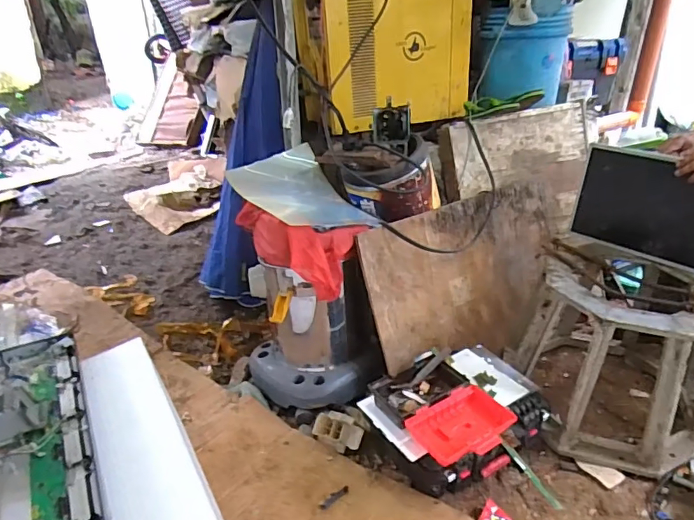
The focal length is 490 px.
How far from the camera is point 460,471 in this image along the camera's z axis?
3.203 feet

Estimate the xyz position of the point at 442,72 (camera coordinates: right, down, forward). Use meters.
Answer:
(0.303, -0.590, 1.585)

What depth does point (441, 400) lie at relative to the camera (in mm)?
1051

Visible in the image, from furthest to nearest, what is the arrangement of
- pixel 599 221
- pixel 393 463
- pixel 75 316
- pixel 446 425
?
pixel 75 316, pixel 599 221, pixel 393 463, pixel 446 425

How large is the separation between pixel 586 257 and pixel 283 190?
82.5 centimetres

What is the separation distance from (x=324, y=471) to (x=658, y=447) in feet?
2.421

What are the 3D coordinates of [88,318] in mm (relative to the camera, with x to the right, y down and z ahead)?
(-861, 198, 1640)

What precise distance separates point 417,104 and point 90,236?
1579 mm

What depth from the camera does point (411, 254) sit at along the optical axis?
128.8cm

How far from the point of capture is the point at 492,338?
1.425 metres

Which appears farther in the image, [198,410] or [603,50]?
[603,50]

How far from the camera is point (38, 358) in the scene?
987 mm

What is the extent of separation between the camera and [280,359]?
1.376 meters

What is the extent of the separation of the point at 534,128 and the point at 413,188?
54.4 cm

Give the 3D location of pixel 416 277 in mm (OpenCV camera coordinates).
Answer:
(185, 49, 1302)

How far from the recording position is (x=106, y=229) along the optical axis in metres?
2.291

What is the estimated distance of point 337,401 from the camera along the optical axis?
4.191ft

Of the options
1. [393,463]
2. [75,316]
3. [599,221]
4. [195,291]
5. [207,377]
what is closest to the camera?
[393,463]

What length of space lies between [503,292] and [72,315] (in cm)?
138.3

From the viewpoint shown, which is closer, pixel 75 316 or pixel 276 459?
pixel 276 459

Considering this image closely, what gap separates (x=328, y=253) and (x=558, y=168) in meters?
0.873

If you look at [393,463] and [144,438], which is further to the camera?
[393,463]

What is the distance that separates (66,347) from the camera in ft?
3.219
